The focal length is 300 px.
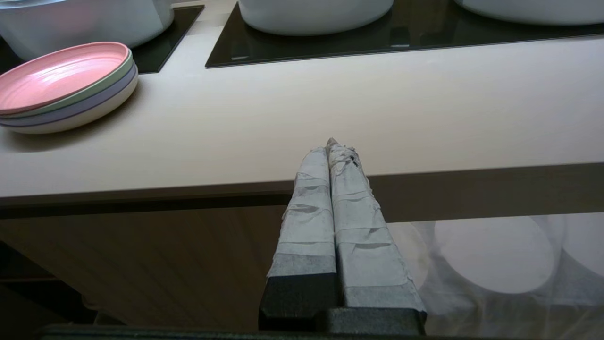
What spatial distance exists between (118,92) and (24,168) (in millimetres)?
142

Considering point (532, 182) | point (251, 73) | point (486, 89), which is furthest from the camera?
point (251, 73)

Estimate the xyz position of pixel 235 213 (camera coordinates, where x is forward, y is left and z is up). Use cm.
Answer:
(32.1, 7.1, -4.4)

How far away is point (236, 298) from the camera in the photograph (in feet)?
1.588

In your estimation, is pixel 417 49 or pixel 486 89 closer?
pixel 486 89

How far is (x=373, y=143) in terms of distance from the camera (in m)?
0.324

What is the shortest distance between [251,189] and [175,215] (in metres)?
0.094

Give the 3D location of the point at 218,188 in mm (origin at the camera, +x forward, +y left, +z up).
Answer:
(301, 84, -16)

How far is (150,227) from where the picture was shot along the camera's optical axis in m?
0.341

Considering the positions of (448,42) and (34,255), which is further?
(448,42)

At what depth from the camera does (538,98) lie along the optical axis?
0.356 m

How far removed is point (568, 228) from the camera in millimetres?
703

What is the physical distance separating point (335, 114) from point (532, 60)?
0.306 metres

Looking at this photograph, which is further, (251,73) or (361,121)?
(251,73)

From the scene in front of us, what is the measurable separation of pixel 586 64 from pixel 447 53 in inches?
6.97

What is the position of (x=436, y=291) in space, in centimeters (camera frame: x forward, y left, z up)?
(62.7, -28.3, -25.1)

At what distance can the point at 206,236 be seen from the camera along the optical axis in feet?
1.160

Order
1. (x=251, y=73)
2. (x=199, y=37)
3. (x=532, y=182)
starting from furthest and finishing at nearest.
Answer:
(x=199, y=37)
(x=251, y=73)
(x=532, y=182)

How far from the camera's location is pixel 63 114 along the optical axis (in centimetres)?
36.8

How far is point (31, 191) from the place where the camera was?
1.031ft

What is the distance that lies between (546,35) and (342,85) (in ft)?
1.149

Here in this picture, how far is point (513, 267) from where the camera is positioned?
62.5 cm

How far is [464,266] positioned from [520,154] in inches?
16.75
